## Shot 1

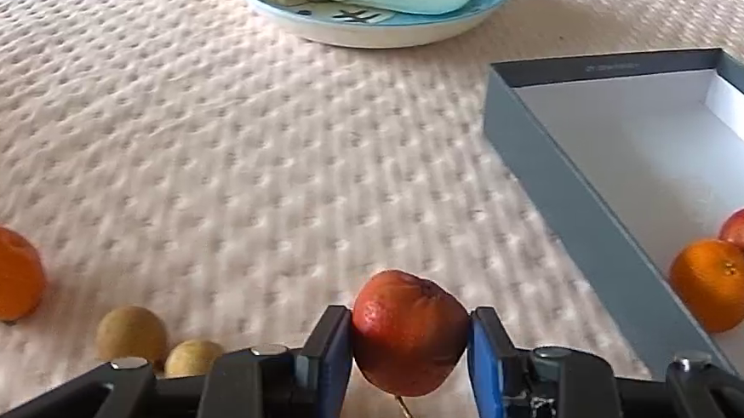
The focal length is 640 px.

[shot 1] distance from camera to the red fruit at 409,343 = 13.7cm.
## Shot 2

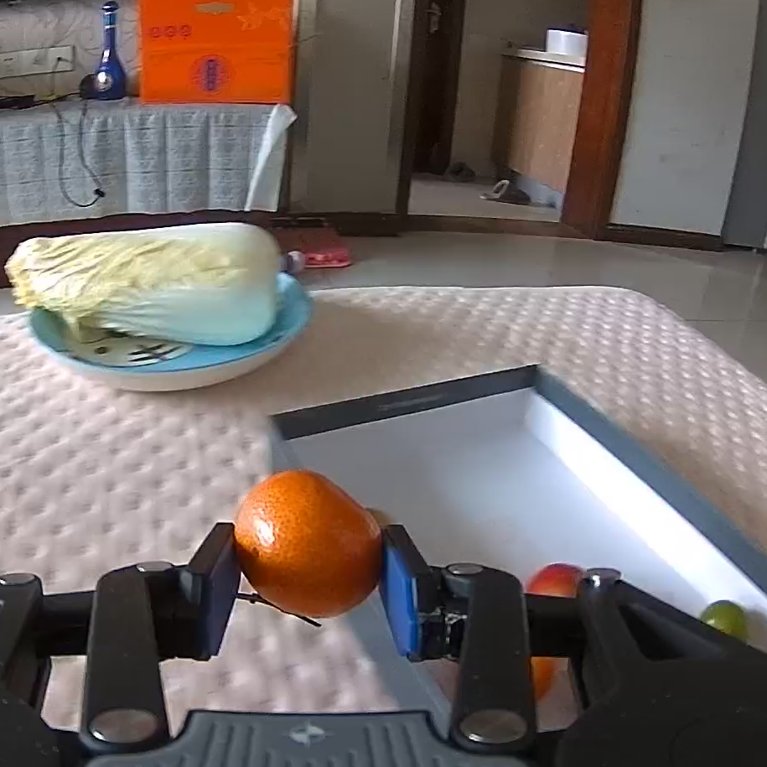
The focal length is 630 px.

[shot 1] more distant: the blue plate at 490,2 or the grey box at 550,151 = The blue plate.
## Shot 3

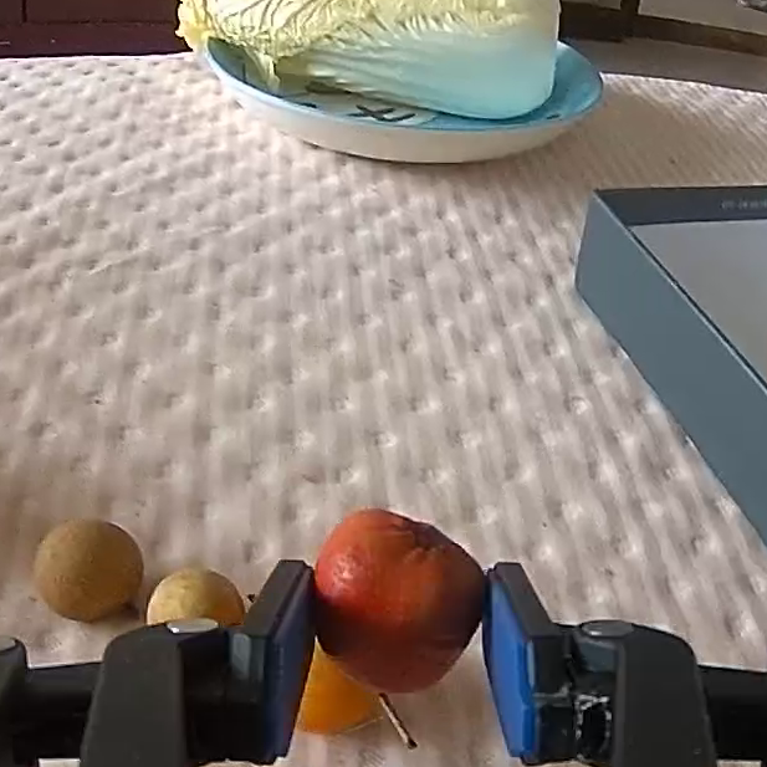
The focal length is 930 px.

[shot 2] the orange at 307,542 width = 3.6cm.
